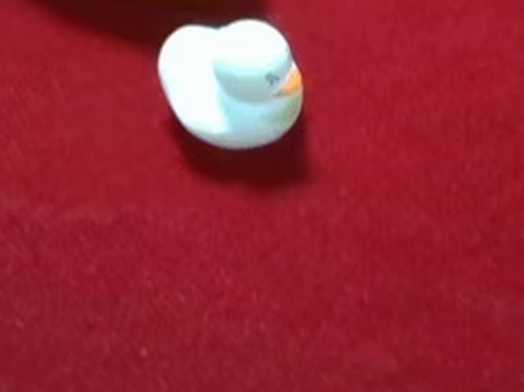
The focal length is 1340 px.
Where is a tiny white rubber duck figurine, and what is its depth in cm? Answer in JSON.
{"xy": [233, 85], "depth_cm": 44.0}
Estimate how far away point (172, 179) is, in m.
0.458
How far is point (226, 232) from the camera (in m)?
0.443
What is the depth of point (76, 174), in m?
0.459
